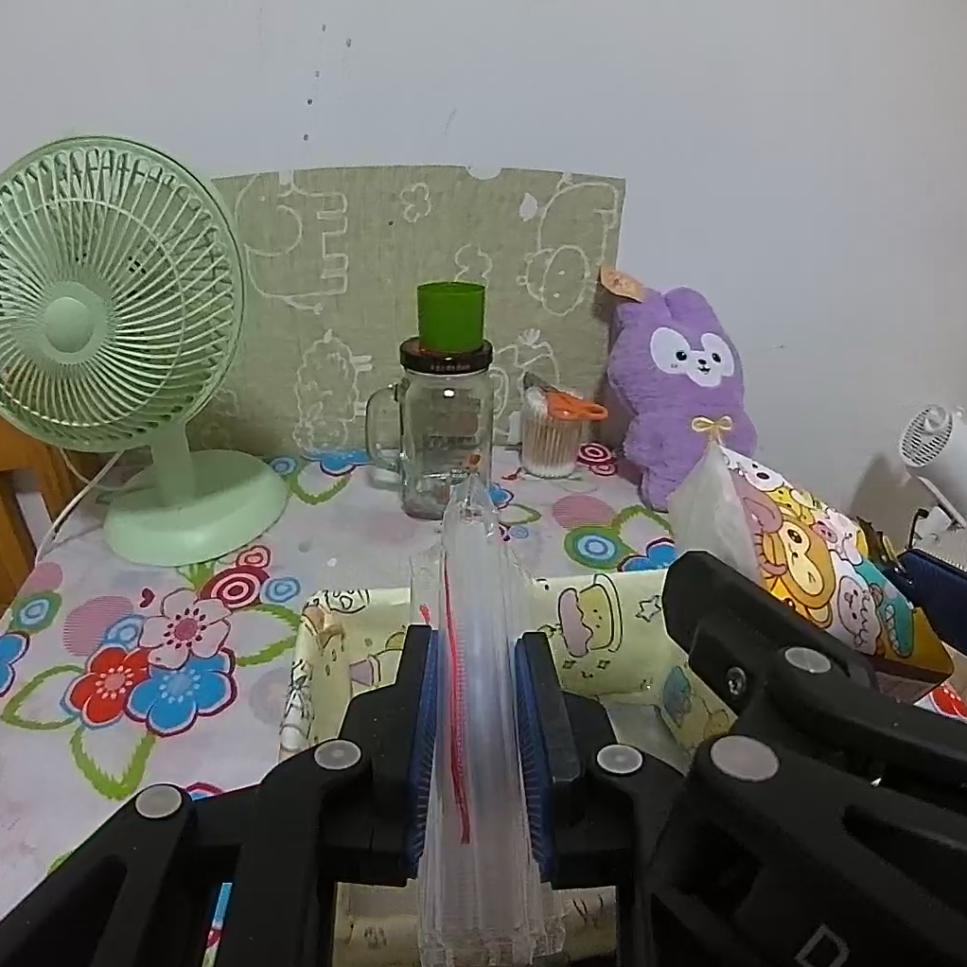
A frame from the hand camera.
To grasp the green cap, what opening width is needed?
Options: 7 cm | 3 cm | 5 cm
5 cm
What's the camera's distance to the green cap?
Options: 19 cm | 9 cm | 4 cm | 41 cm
41 cm
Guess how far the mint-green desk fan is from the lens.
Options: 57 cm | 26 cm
26 cm
